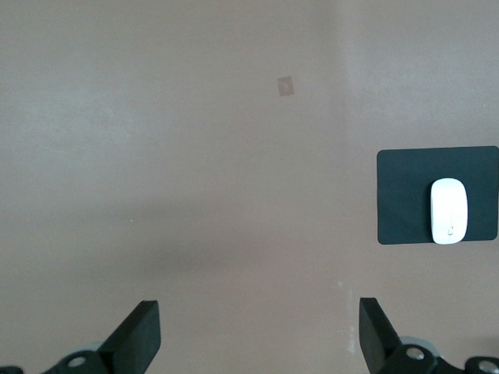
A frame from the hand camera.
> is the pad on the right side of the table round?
no, the pad is rectangular with rounded corners.
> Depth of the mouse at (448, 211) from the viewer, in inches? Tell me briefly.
The distance between the lens and the mouse at (448, 211) is 21.7 in.
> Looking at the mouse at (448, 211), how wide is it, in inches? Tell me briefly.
The mouse at (448, 211) measures 2.4 in across.
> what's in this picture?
a plain light brownish surface with a white computer mouse on a dark pad at the right, and two black gripper fingers poking in at the bottom.
